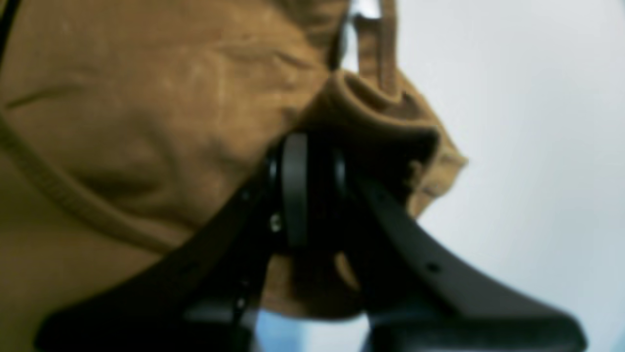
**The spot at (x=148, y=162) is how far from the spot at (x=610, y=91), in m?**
0.318 m.

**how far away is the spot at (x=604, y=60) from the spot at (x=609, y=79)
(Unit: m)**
0.015 m.

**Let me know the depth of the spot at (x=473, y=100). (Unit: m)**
0.165 m.

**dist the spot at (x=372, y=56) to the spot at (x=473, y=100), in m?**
0.078 m.

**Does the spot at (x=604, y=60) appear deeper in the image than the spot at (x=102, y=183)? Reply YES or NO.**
YES.

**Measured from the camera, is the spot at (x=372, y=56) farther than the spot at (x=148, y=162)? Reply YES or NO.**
YES.

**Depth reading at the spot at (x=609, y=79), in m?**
0.201 m.

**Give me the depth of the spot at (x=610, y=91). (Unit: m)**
0.203 m.

